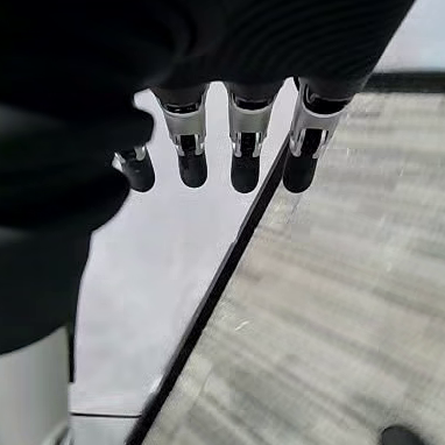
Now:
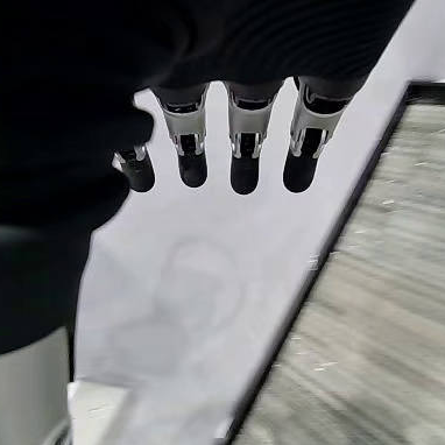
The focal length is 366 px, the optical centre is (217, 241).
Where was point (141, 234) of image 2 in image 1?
hidden
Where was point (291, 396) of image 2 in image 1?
[214, 353]
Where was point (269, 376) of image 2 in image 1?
[199, 339]
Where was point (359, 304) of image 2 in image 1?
[269, 269]
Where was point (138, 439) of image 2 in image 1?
hidden
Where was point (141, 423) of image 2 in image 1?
hidden
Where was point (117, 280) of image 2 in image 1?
hidden
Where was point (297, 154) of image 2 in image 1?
on the gripper
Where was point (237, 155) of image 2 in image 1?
on the gripper
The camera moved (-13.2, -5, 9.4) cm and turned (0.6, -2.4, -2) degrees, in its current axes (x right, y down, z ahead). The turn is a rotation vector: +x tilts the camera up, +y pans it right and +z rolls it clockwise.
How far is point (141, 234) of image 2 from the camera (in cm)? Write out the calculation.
Same point in image 1: hidden, so can't triangulate
Depth ≈ 42.8 cm
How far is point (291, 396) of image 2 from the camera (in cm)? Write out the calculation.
Same point in image 1: (214, 353)
Lens distortion: small
With the camera's turn undone = (214, 353) rotated by (-0.6, 2.4, 2) degrees = (225, 357)
Shift in x = 225 − 291 = -66 px
Pixels from centre = 225 − 217 = 8 px
Depth = (focal length × move right − pixels from centre × move ahead) / shift = (366 × (-13.2) − 8 × 9.4) / (-66) = (-4831.2 − 75.2) / (-66) = -4906.4 / (-66) = 74.3 cm
